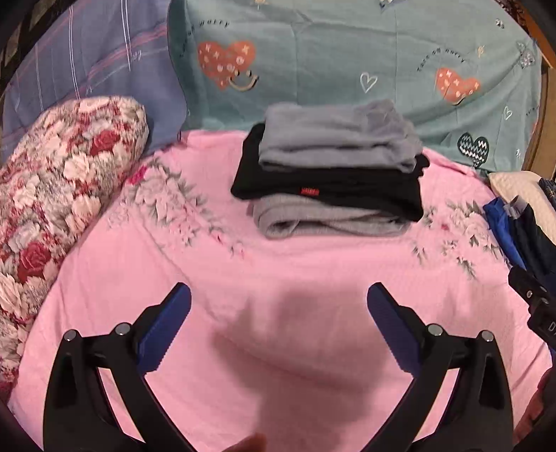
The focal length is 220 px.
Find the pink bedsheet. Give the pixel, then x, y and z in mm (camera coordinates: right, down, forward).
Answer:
[278, 266], at (1, 51, 271)

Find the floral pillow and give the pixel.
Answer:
(55, 195)

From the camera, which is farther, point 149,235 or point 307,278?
point 149,235

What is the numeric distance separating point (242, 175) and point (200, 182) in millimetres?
167

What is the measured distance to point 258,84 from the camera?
434mm

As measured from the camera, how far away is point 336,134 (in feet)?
0.826

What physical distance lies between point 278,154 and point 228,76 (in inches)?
13.70

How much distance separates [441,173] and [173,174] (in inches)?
24.48

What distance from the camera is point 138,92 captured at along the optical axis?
0.393m

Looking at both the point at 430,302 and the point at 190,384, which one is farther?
the point at 430,302

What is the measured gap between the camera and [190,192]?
366 mm

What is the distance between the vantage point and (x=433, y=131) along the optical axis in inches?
17.17

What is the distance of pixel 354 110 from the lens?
0.952 feet

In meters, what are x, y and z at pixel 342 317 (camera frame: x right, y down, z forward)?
(0.072, 0.103, 0.221)

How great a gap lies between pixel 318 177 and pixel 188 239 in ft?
0.653

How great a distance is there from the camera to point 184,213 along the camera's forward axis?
331 mm

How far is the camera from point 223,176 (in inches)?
15.49

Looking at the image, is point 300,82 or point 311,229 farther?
point 300,82

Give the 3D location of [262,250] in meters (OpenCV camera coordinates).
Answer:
(-0.020, 0.032, 0.288)
